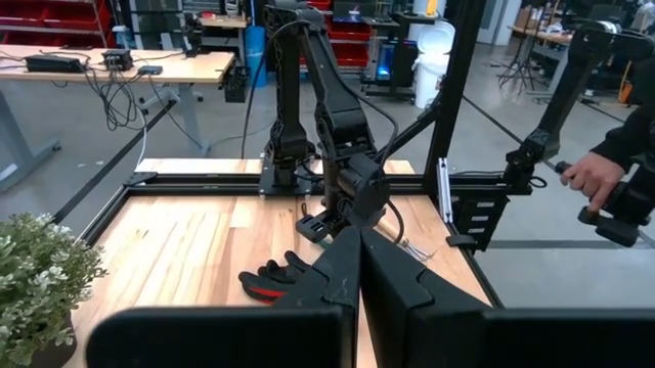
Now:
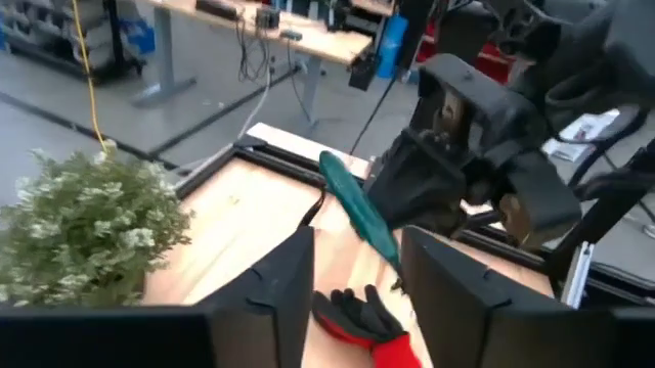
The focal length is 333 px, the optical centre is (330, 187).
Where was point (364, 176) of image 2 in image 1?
[259, 171]
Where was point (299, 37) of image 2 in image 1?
[159, 70]
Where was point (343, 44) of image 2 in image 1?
[207, 65]
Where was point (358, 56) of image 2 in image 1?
[226, 72]
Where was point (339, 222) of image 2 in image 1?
[249, 216]
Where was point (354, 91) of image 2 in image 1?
[235, 106]
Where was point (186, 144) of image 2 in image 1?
[75, 215]
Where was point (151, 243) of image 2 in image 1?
[65, 277]
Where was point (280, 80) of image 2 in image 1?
[157, 118]
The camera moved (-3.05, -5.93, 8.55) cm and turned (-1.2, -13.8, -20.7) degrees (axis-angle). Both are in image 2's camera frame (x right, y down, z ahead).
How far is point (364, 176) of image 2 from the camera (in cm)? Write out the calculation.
Same point in image 1: (259, 171)
Lens distortion: small
Corrected for the turn = (259, 171) rotated by (1.2, 13.8, 20.7) degrees = (350, 155)
Shift in y = 155 - 176 = -21 px
Pixels from centre = 155 - 187 = -32 px
Depth = (focal length · move down - pixels from centre · move ahead) / shift = (333 · (-5.93) - (-32) · 8.55) / (-21) = (-1974.69 - (-273.6)) / (-21) = -1701.09 / (-21) = 81.0 cm
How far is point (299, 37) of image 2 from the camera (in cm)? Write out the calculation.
Same point in image 1: (159, 70)
Lens distortion: small
Corrected for the turn = (159, 70) rotated by (1.2, 13.8, 20.7) degrees = (297, 35)
Shift in x = 297 - 299 = -2 px, too small to triangulate
Depth ≈ 204.3 cm
